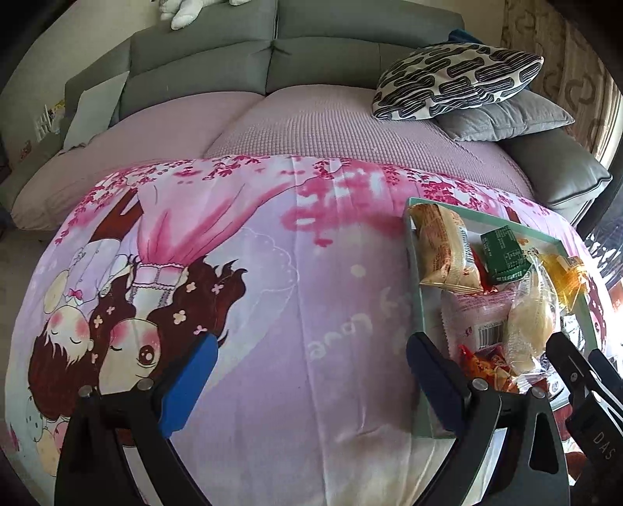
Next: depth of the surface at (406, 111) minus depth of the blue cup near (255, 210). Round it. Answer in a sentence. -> I can't answer that: there isn't a blue cup in the photo.
how far behind the surface at (454, 354), depth-wise, is the surface at (389, 99)? Roughly is fine. Answer in a sentence. -> The offset in depth of the surface at (389, 99) relative to the surface at (454, 354) is 243mm.
